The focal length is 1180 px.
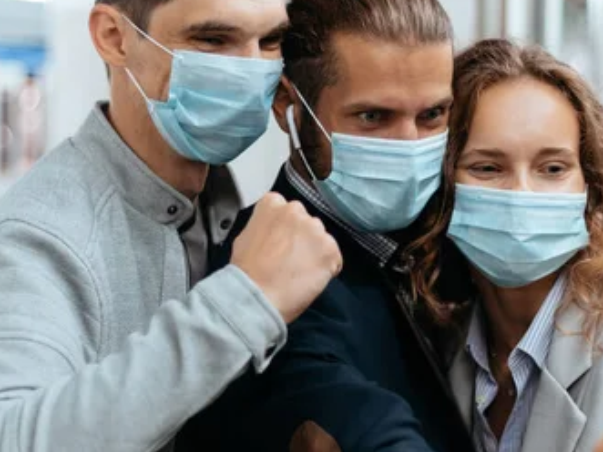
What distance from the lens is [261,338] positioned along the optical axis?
1239mm

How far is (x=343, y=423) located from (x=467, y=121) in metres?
0.65

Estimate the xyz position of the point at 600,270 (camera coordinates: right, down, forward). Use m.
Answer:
(0.46, 0.07, 1.79)

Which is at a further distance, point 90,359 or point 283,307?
point 90,359

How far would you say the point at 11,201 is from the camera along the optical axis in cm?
156

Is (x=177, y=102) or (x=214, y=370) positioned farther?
(x=177, y=102)

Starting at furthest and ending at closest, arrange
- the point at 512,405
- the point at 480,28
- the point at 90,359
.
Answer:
the point at 480,28 > the point at 512,405 > the point at 90,359

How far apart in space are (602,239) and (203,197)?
64cm

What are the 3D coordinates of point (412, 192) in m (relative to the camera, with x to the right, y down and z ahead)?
(0.16, -0.05, 1.69)

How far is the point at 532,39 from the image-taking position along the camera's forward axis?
426cm

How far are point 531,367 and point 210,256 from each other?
50 cm

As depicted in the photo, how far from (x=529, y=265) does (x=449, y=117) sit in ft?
0.85

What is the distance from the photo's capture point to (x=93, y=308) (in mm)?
1539

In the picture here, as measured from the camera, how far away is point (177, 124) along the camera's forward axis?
5.61 feet

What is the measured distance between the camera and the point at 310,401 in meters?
1.36

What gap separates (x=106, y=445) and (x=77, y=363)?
21 cm

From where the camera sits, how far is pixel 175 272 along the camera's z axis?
168cm

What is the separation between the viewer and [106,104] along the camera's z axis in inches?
71.7

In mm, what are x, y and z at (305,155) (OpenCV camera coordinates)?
(6, -104, 1747)

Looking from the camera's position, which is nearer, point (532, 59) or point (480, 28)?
point (532, 59)

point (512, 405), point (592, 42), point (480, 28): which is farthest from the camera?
point (592, 42)

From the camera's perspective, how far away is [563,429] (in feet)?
5.37

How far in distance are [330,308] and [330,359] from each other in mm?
88
